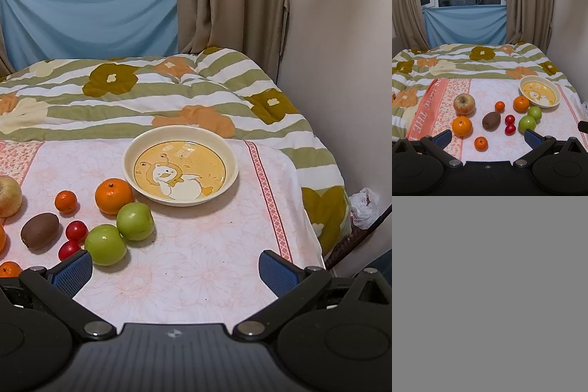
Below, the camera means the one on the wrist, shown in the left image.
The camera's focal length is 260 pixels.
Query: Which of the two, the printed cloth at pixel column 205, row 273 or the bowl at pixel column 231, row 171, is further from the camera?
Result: the bowl
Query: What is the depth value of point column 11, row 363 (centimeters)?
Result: 3.5 cm
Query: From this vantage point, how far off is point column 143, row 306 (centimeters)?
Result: 30.4 cm
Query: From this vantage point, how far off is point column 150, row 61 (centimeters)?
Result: 123.0 cm
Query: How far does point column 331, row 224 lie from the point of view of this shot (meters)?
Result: 0.712 m
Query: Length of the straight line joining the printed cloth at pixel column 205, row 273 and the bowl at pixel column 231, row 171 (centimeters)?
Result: 18.5 cm
